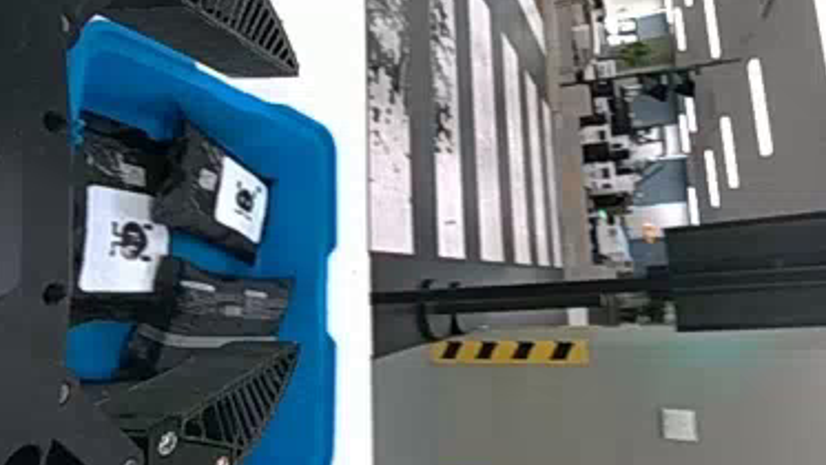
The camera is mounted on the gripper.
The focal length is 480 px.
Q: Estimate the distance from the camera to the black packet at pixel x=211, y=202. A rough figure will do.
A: 37 cm
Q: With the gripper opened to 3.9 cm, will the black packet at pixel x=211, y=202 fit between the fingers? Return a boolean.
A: false
